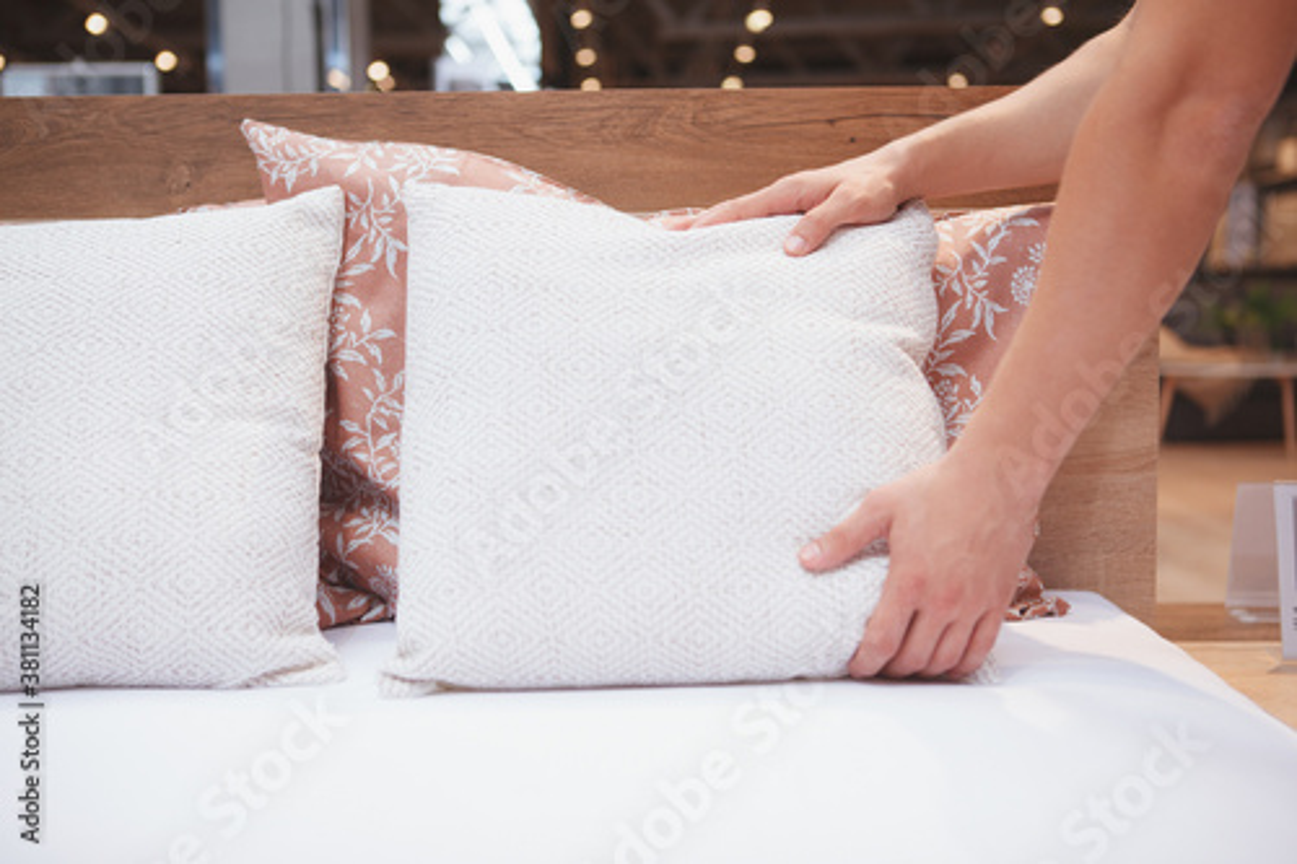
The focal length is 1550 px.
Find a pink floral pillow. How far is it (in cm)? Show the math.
Location: (369, 343)
Edge pixels: (354, 618), (380, 146)
Span in the image = √((380 - 354)² + (618 - 146)²) = 473 px
Physical span ≈ 43.6 cm
Depth = focal length · physical span / span in the image = 1550 · 43.6 / 473 = 142.9 cm
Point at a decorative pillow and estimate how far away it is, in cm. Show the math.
Location: (644, 442)
Edge pixels: (405, 551), (935, 312)
Span in the image = √((935 - 405)² + (551 - 312)²) = 581 px
Physical span ≈ 46.3 cm
Depth = focal length · physical span / span in the image = 1550 · 46.3 / 581 = 123.5 cm
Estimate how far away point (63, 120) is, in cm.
175.7
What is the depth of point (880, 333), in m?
1.30
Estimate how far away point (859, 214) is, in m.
1.37
